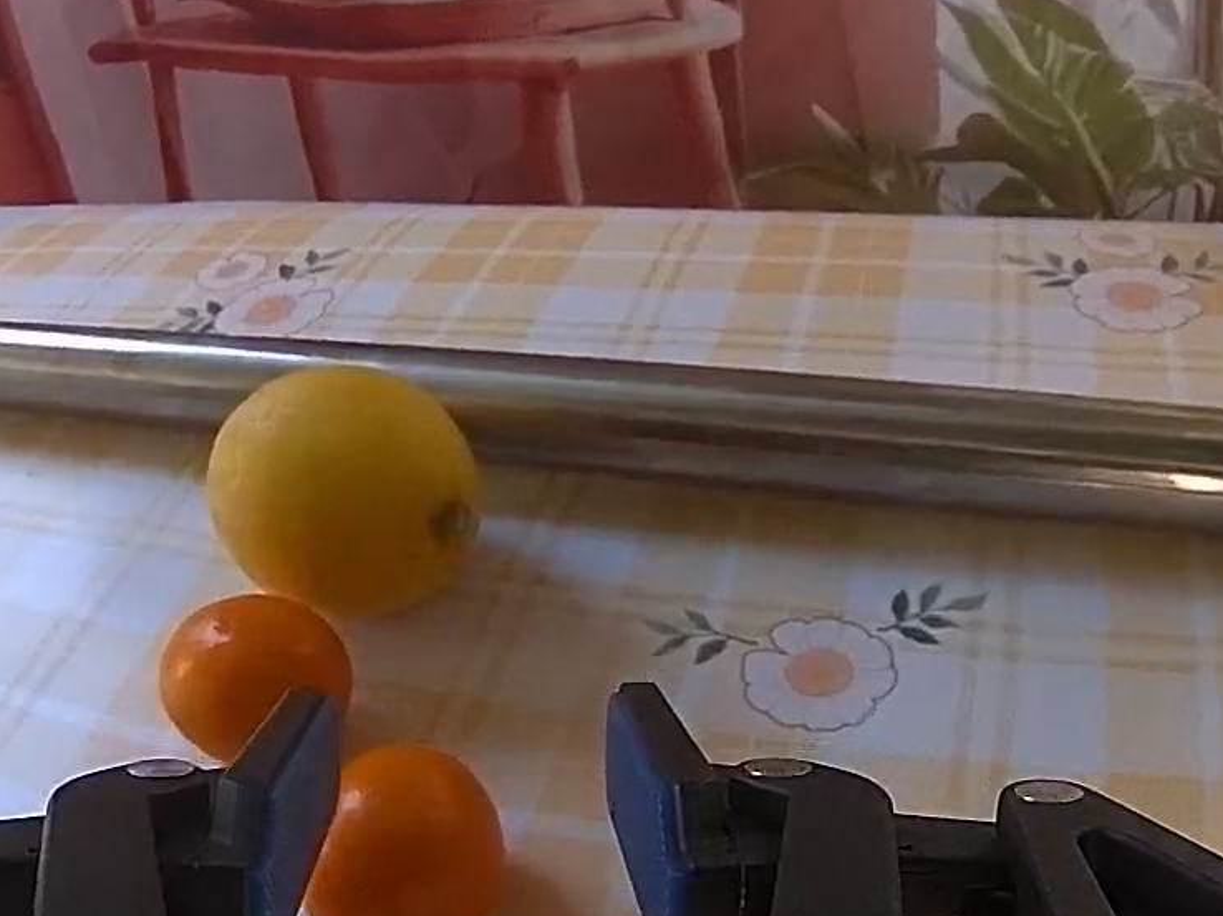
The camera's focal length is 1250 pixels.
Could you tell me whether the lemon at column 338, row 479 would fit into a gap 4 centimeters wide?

no

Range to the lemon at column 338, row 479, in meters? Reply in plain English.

The lemon at column 338, row 479 appears at a camera distance of 0.251 meters.

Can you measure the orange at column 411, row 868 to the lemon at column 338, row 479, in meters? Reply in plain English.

Going straight from the orange at column 411, row 868 to the lemon at column 338, row 479 covers 0.086 meters.

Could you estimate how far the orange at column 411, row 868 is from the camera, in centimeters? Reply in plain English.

The orange at column 411, row 868 lies at roughly 19.2 centimeters from the camera.

